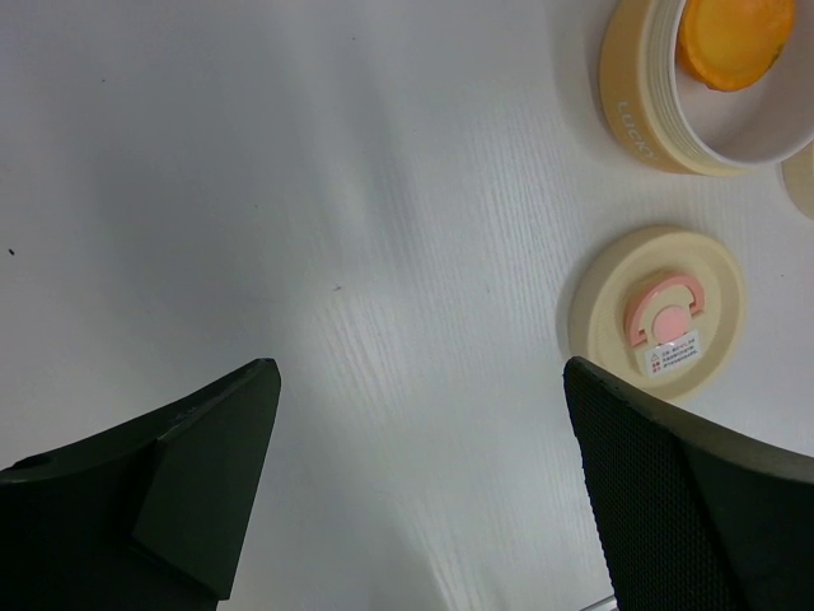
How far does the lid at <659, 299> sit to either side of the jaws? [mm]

145 mm to the right.

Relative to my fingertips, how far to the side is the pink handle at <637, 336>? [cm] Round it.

13 cm to the right.

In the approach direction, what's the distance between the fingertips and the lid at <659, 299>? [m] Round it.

0.11 m.

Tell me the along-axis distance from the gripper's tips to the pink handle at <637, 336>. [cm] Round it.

10 cm.

